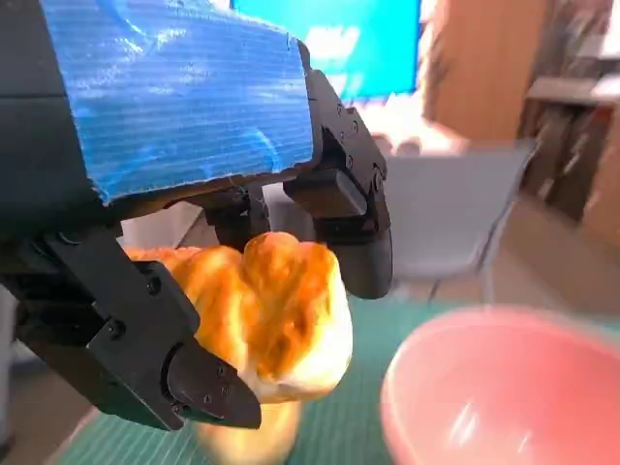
In this image, the depth of the spot at (567, 255) is roughly 2.17 m.
The offset in depth of the spot at (486, 109) relative to the spot at (76, 435) is 3.07 m.
Measured from the camera, the closer of the spot at (475, 188) and the spot at (577, 218) is the spot at (475, 188).
The segment joining the spot at (567, 255) and the spot at (76, 435) has a length of 2.51 m.
